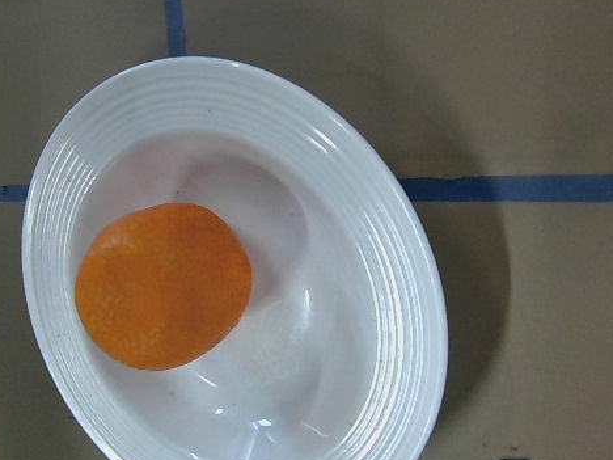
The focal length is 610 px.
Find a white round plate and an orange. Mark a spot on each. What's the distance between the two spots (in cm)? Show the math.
White round plate: at (279, 434), depth: about 29.2 cm
Orange: at (163, 286), depth: about 23.7 cm
Difference across the image: about 8.8 cm
Depth difference = 29.2 - 23.7 = 5.5 cm
Total distance = sqrt(difference across the image^2 + depth difference^2) = sqrt(8.8^2 + 5.5^2) = 10.4 cm
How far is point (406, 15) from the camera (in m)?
0.232
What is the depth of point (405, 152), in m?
0.245
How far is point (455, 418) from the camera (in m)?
0.262
